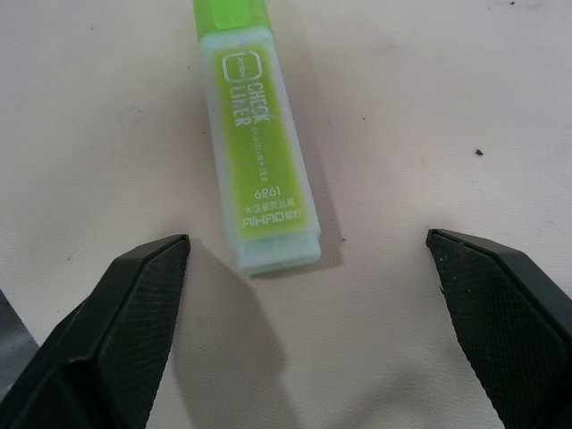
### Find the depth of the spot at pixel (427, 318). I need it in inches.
3.8 inches

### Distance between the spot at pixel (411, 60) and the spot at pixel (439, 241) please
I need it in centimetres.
6.9 centimetres

